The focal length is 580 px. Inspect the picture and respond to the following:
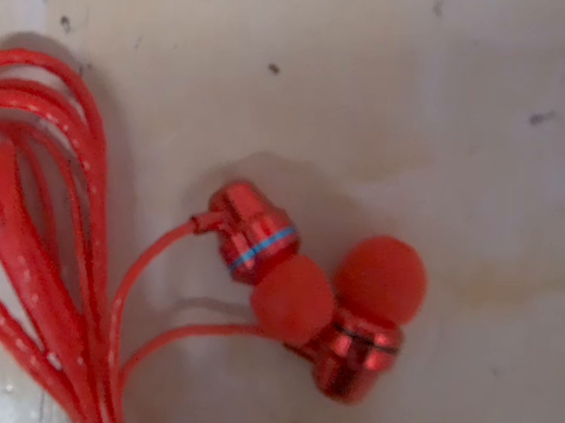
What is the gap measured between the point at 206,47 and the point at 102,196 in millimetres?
29

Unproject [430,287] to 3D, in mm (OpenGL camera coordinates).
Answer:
(22, -12, -106)

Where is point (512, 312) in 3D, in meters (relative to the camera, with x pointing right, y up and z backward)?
(0.035, -0.015, -0.108)

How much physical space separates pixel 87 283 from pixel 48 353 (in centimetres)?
1.3

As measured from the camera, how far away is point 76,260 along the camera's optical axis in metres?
0.092

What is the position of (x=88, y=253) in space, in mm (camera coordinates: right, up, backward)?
(-33, -7, -93)

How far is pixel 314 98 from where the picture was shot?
0.100 m

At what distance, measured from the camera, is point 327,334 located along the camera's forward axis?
0.097m

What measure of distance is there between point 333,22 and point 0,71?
2.19 inches

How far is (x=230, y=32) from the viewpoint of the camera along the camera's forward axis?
0.315ft

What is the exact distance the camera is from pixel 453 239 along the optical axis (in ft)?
0.347

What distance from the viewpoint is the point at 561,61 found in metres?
0.105

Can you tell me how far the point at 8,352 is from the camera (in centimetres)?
9.7

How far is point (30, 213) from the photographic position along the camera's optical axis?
9.2 centimetres

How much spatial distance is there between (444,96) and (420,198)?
15mm

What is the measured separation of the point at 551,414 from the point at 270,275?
2.02 inches

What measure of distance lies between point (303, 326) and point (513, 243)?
0.120 ft

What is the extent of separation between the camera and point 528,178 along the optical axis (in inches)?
4.18
